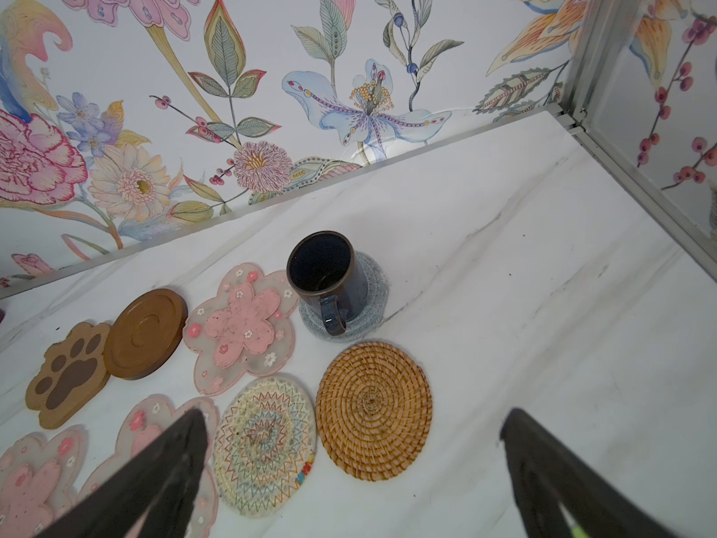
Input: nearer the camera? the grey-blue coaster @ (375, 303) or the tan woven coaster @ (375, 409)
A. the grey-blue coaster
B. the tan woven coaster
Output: B
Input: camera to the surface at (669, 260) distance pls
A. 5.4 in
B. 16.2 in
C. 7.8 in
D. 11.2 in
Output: D
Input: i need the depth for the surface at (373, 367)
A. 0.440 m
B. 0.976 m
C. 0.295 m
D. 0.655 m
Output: C
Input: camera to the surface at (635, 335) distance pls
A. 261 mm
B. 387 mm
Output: A
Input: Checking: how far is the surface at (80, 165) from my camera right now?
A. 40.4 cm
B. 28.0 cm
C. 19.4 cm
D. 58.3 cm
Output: A
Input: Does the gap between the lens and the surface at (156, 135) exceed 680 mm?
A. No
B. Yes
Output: A
